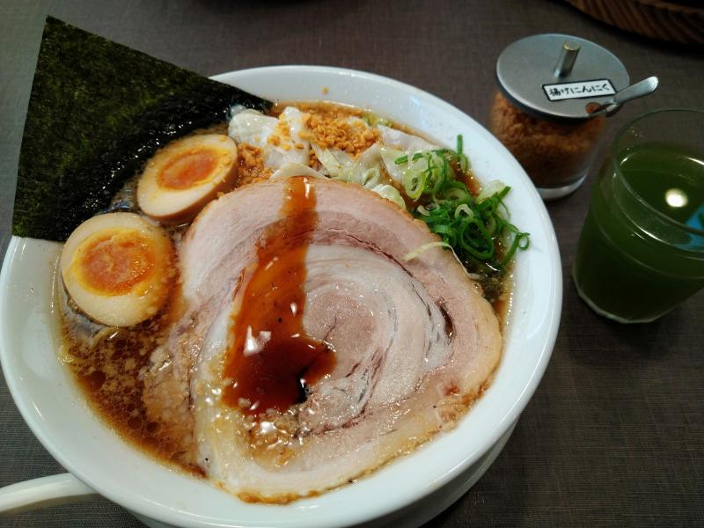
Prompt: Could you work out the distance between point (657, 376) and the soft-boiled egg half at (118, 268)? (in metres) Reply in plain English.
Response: The real-world distance between point (657, 376) and the soft-boiled egg half at (118, 268) is approximately 0.252 metres.

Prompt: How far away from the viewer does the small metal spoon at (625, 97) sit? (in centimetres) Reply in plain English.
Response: The range from the camera to the small metal spoon at (625, 97) is 32.5 centimetres.

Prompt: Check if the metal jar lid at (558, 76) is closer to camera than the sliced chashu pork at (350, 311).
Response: nope

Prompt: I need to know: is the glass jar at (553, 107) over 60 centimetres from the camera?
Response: nope

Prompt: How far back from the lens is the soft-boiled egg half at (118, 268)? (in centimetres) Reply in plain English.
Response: The distance between the lens and the soft-boiled egg half at (118, 268) is 30.1 centimetres.

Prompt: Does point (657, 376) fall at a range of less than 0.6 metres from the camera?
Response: yep

